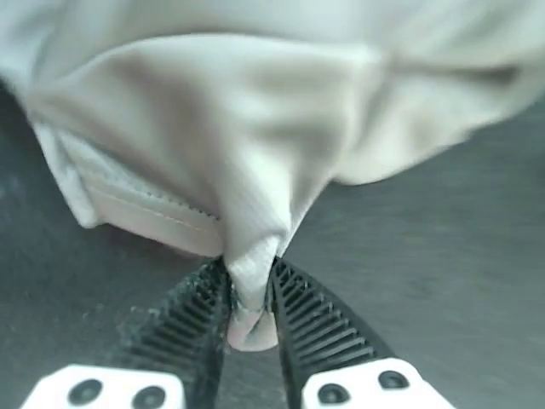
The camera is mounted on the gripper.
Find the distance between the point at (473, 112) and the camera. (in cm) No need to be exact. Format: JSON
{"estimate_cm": 13}
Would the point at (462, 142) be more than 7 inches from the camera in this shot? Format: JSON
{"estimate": false}
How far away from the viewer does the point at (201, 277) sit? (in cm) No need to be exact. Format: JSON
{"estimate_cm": 11}
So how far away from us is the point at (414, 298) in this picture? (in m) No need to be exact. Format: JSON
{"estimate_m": 0.16}
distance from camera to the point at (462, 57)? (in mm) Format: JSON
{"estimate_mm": 123}
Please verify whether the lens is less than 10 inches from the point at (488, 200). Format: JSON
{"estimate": true}
